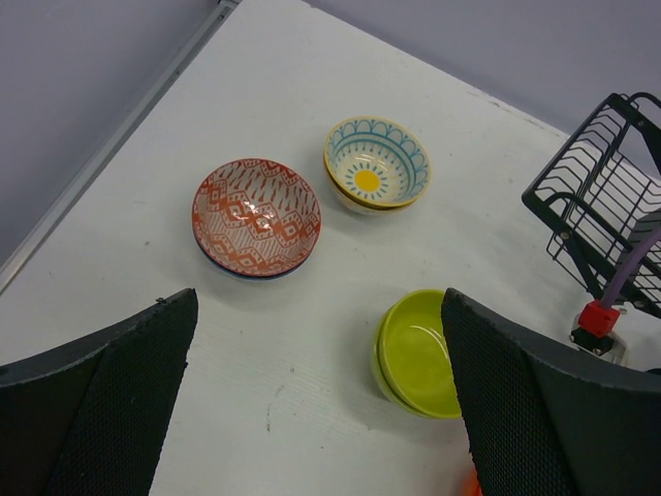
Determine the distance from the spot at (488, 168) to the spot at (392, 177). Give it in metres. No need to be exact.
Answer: 0.18
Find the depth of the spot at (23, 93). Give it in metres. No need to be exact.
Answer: 0.36
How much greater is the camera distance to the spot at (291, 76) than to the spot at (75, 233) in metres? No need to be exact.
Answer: 0.17
